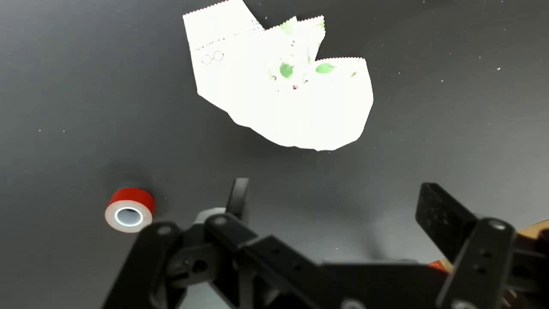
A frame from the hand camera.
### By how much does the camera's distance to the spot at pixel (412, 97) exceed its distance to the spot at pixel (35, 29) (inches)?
3.7 in

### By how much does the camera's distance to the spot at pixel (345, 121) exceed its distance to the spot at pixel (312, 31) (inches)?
2.2 in

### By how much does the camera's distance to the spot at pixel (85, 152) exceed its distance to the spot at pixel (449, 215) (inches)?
8.3 in

